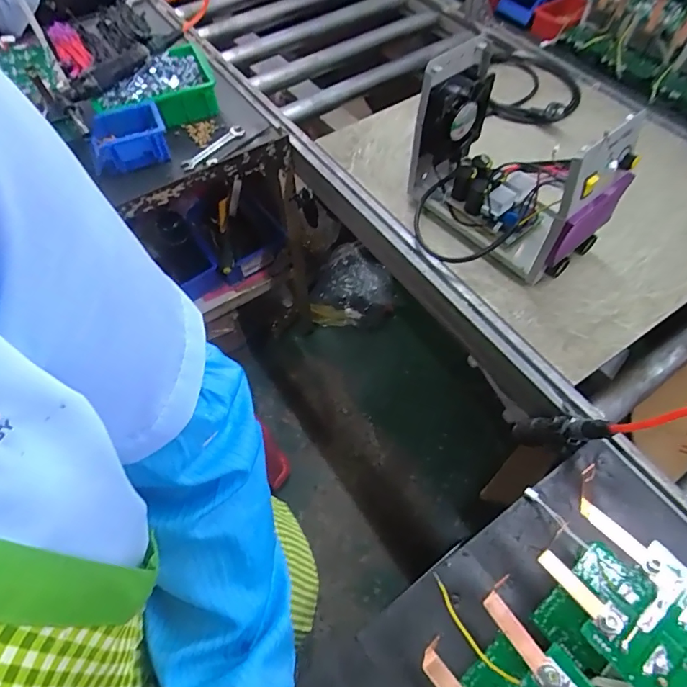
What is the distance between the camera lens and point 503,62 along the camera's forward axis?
3.648 feet

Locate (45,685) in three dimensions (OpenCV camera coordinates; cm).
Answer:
(-10.6, 12.1, 16.4)

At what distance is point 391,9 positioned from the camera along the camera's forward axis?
4.546 ft

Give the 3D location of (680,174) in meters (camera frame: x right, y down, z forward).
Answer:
(0.626, -0.314, 0.859)

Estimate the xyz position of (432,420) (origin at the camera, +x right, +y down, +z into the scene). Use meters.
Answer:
(0.262, 0.228, 1.363)

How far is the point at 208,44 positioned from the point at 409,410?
44.96 inches

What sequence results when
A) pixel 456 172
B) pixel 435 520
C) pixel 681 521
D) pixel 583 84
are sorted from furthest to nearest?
pixel 435 520 > pixel 583 84 > pixel 456 172 > pixel 681 521

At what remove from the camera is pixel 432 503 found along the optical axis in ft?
4.108

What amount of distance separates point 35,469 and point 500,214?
76.2cm

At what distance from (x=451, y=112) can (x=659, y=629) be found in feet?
2.318

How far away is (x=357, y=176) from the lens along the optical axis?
3.006ft

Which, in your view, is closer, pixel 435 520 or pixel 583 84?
pixel 583 84

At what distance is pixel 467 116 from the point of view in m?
0.755

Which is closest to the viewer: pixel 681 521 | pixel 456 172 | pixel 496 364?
pixel 681 521

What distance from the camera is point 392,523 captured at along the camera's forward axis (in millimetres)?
1225

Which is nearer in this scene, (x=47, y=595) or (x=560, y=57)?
(x=47, y=595)

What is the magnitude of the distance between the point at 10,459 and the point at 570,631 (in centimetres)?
52.6

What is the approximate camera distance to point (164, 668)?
28.4cm

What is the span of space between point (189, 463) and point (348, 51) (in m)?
1.415

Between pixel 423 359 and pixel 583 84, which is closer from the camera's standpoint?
pixel 583 84

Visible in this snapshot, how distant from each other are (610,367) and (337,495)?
2.499 ft

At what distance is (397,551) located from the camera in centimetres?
118.5

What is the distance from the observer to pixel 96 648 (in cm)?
18.6
